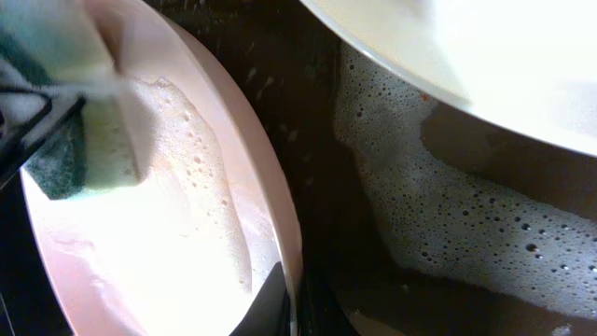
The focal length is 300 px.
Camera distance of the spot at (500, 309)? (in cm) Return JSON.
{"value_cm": 6.7}

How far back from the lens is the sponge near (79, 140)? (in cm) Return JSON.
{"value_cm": 13.4}

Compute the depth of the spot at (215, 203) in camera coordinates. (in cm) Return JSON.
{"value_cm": 11.4}

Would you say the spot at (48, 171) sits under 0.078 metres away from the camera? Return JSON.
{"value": false}

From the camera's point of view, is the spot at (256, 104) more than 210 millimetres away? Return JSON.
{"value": false}

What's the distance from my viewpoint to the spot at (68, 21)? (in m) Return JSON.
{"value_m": 0.111}

